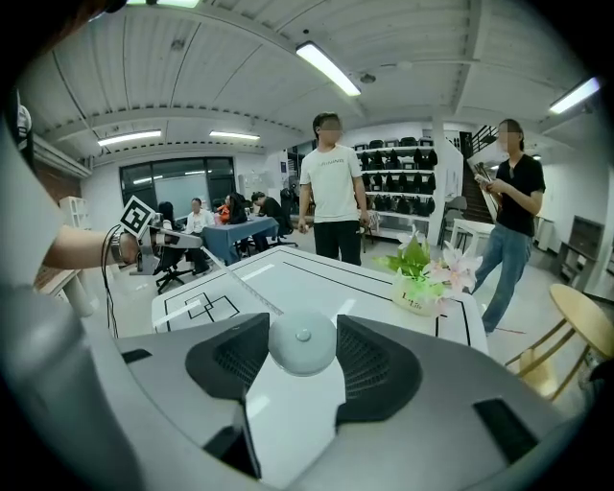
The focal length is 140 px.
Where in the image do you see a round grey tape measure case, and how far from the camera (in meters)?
(300, 350), 0.080 meters

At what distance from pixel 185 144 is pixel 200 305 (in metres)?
5.02

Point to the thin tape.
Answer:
(240, 282)

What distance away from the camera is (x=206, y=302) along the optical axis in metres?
0.35

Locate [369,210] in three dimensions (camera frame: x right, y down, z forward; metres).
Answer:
(1.358, -0.707, 2.847)

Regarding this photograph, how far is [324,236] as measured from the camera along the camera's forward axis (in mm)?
1219

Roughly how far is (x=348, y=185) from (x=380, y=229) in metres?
2.37

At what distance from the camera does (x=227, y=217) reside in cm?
188.3

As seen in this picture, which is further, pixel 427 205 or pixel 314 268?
pixel 427 205

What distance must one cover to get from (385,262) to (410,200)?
2.85 metres

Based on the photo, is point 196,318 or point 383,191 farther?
point 383,191

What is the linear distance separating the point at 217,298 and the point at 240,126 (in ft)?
13.06

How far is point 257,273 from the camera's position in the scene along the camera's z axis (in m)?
0.51

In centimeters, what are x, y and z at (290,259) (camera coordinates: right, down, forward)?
(-6.2, 6.4, 60.1)

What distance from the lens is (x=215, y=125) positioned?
2490mm

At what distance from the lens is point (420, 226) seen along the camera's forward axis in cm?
277.4

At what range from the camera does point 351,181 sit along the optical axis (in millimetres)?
1050

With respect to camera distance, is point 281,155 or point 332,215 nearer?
point 332,215

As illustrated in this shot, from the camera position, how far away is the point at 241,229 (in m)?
1.57
